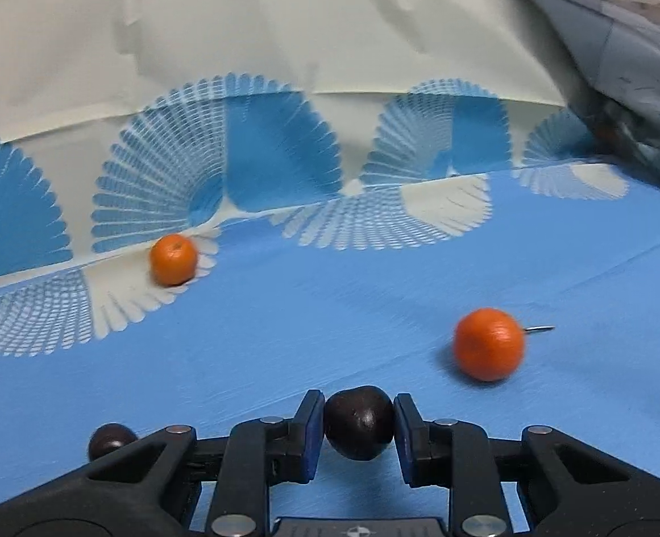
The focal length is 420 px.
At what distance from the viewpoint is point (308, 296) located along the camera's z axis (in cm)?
28.8

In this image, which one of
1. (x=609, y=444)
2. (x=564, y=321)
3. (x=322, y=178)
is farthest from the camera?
(x=322, y=178)

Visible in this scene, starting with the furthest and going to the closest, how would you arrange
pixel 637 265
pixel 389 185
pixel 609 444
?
pixel 389 185, pixel 637 265, pixel 609 444

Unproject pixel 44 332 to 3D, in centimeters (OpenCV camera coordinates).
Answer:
(-21.4, 4.2, 26.3)

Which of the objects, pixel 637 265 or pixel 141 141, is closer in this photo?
pixel 637 265

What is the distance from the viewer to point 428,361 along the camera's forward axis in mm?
220

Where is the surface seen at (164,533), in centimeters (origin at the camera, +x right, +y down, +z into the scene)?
(-2.5, 3.8, 5.1)

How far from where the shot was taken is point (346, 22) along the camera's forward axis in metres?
0.431

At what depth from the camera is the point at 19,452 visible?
0.165 metres

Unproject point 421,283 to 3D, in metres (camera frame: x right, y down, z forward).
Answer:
(0.064, 0.010, 0.294)

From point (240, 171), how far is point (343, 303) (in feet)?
0.683

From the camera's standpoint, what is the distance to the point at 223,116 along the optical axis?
395mm

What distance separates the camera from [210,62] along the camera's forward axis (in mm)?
379

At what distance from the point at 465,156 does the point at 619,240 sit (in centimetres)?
25.5

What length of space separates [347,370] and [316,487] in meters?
0.074

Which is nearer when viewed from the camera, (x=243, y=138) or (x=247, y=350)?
(x=247, y=350)

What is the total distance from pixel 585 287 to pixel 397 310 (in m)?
0.145

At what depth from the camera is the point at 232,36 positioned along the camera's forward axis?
15.07 inches

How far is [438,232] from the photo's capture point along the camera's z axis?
0.370m

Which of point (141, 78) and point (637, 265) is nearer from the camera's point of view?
point (637, 265)

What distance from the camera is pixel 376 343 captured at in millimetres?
237

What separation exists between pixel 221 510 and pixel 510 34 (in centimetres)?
67.6

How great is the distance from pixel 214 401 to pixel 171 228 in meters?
0.241
